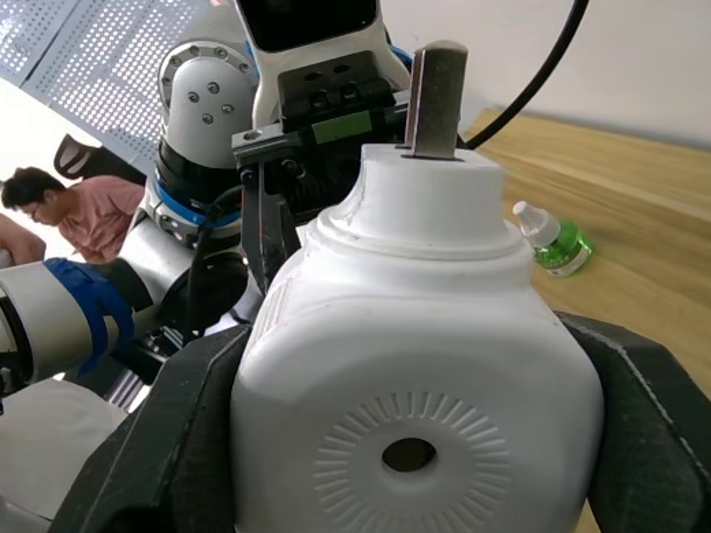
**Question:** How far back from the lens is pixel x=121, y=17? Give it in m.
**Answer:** It's roughly 1.173 meters from the lens.

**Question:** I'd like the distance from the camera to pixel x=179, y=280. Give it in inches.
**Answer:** Estimated at 12.7 inches.

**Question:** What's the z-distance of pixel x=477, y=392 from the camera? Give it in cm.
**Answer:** Roughly 7.3 centimeters.

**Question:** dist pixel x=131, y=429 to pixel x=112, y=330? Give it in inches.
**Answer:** Close to 10.7 inches.

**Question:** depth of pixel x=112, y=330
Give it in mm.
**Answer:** Around 311 millimeters.

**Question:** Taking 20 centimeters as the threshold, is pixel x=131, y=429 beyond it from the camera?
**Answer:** No

